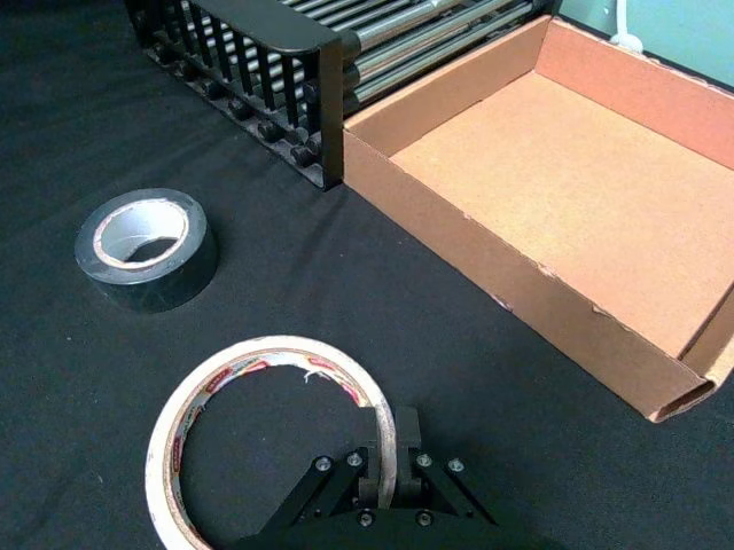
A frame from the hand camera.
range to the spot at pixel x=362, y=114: 24.2 cm
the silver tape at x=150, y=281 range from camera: 19.5 cm
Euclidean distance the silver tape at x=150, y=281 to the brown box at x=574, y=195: 23.3 cm
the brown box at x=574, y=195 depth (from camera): 26.6 cm
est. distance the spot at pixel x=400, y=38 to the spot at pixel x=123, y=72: 22.0 cm
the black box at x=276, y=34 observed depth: 19.5 cm
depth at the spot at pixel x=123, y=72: 33.3 cm
